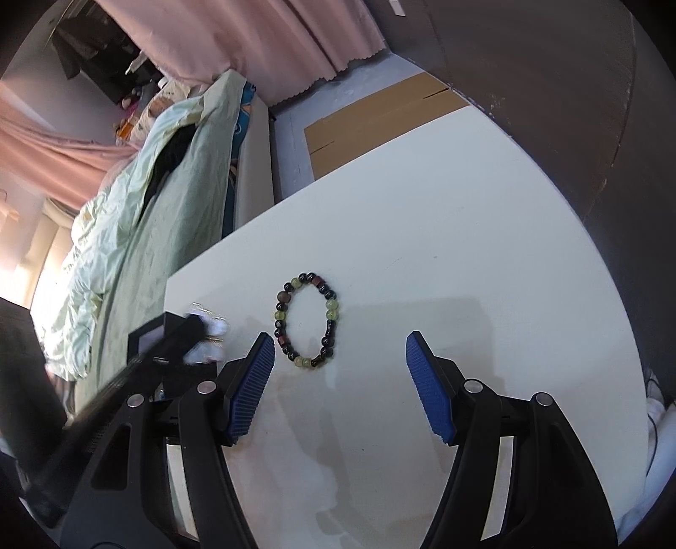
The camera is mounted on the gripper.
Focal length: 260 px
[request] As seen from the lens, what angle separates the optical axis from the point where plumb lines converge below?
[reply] 35°
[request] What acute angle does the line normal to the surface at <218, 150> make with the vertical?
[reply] 88°
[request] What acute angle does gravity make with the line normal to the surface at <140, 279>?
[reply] 3°
